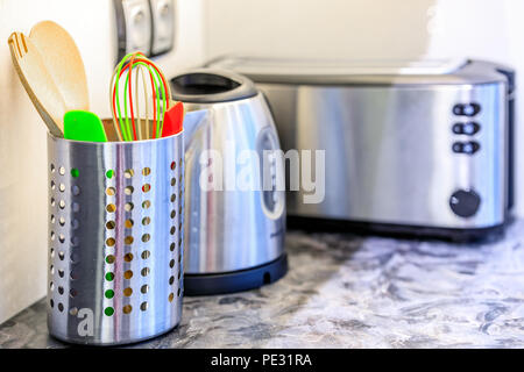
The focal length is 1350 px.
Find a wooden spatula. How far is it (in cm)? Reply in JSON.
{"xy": [37, 81], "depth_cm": 119.3}
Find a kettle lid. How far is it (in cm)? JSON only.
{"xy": [211, 86], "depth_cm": 139.5}
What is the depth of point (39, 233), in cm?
128.7
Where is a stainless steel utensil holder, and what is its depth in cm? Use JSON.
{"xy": [115, 238], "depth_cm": 117.4}
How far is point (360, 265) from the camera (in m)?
1.425
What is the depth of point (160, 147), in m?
1.184
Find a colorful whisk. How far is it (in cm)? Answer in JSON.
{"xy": [132, 101], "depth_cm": 128.3}
